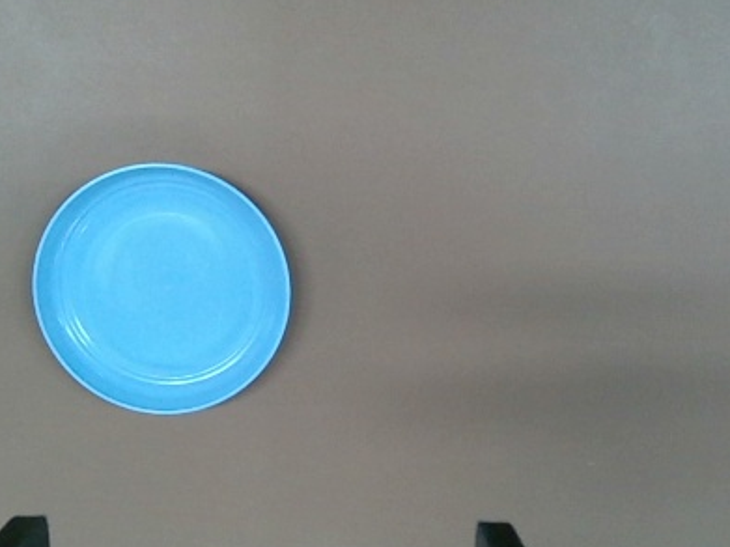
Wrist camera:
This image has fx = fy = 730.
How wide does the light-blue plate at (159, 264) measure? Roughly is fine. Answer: 20 centimeters
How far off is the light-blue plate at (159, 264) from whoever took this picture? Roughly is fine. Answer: 57 centimeters
